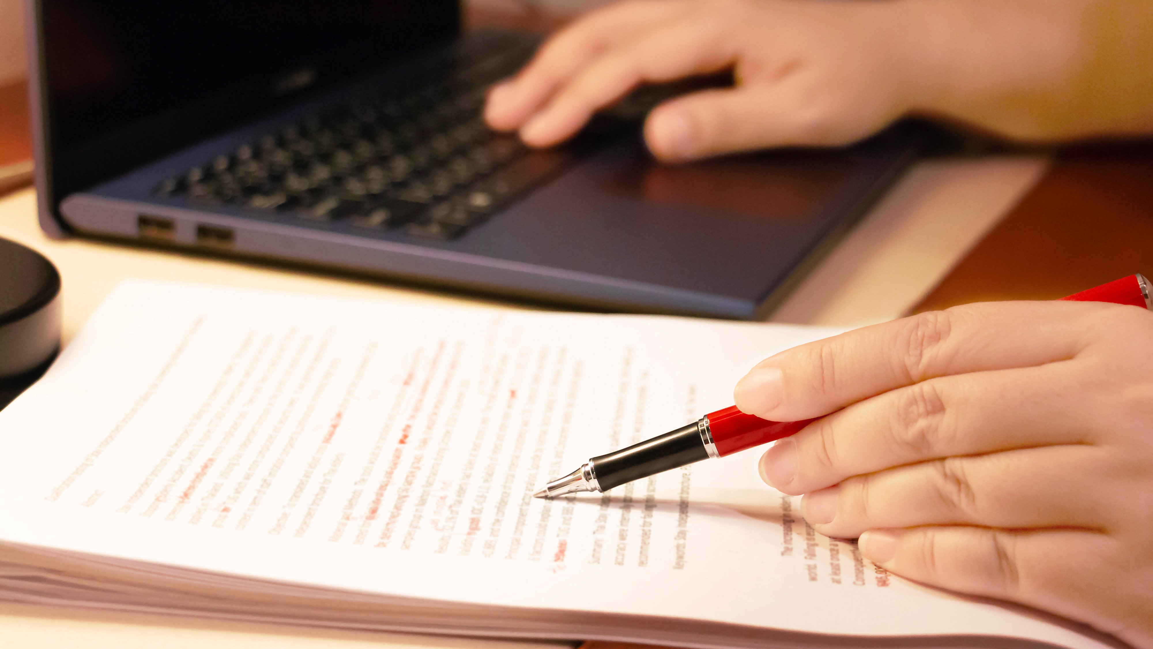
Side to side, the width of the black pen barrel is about 10 millimetres.
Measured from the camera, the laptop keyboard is 603 millimetres away.
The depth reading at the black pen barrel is 396 millimetres.
